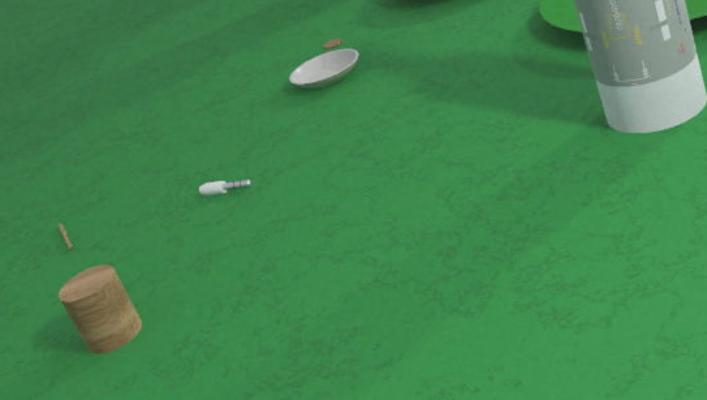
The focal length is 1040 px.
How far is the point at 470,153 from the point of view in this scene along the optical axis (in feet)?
2.82

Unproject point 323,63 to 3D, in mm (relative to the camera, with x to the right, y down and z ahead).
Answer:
(-33, -153, 1155)

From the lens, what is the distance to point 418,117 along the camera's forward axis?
958 mm

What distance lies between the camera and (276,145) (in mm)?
1021

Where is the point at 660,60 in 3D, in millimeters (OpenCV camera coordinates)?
(222, -101, 758)

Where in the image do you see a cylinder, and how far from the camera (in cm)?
[100,309], 77.0 cm

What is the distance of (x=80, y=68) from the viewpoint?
5.094ft

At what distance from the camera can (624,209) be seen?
2.328ft

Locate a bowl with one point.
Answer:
[324, 69]

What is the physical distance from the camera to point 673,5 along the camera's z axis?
2.453 feet

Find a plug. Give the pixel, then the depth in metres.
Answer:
(221, 186), 0.961 metres

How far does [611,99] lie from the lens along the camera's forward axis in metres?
0.79

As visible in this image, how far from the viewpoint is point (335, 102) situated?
41.92 inches
